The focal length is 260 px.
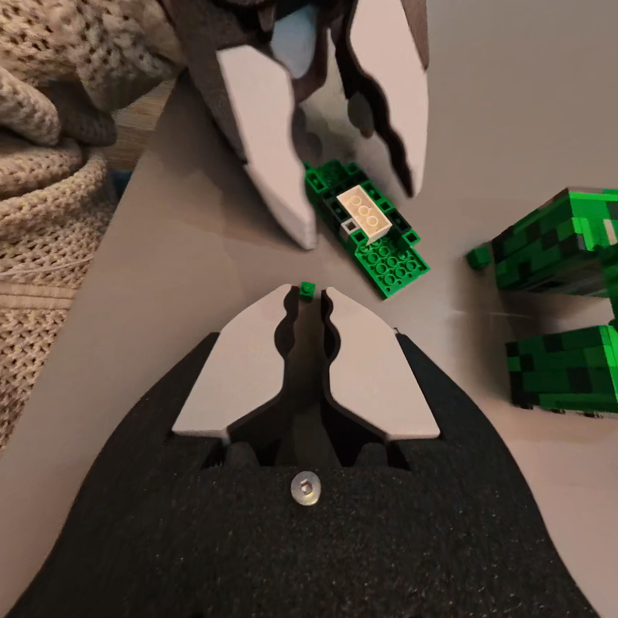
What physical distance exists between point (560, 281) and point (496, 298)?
0.094ft

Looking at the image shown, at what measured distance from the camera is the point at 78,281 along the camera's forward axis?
0.653 ft

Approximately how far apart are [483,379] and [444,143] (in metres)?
0.163

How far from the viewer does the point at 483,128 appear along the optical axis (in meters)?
0.190

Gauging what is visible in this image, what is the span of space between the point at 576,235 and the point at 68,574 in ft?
0.604

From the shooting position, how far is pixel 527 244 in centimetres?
13.6

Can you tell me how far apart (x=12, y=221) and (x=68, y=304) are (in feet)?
0.216

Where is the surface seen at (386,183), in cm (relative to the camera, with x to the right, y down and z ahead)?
(5.2, -8.5, 17.5)

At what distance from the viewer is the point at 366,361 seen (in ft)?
0.271

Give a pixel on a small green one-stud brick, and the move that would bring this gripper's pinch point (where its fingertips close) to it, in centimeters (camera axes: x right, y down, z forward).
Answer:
(307, 288), offset (-0.1, -0.2, 0.0)

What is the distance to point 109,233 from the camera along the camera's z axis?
161 millimetres

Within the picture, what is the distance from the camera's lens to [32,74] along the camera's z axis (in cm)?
16.0

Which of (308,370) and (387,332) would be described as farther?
(308,370)

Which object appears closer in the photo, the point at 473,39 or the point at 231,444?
the point at 231,444

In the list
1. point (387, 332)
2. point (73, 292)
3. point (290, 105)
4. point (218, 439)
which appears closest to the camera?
point (218, 439)

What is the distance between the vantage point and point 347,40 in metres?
0.113

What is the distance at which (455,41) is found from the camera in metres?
0.215

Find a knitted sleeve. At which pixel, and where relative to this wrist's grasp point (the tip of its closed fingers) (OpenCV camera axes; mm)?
(40,200), offset (-173, -60, 23)

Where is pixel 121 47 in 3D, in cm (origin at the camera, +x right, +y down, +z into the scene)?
(-11.2, -15.6, 15.5)
